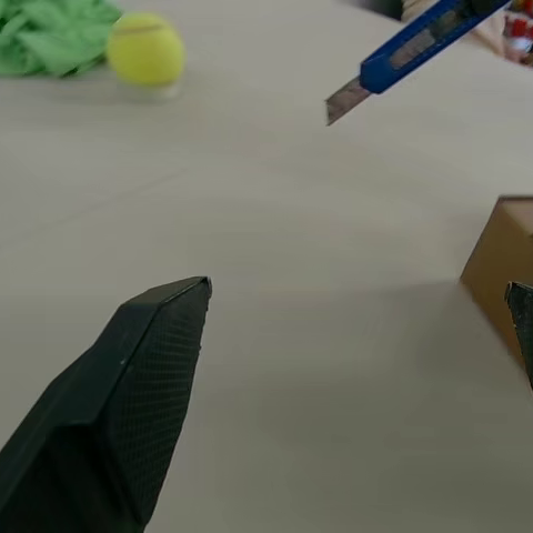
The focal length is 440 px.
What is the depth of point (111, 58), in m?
0.365
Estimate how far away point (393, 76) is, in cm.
15.6
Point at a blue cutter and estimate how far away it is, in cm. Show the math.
Location: (446, 21)
Edges: (397, 35), (419, 64)
Size in pixels = √((419 - 397)² + (64 - 35)²) = 36 px
True size ≈ 1.3 cm
Distance from the camera = focal length · true size / size in pixels = 440 · 1.3 / 36 = 15.9 cm
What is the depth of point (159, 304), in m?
0.076
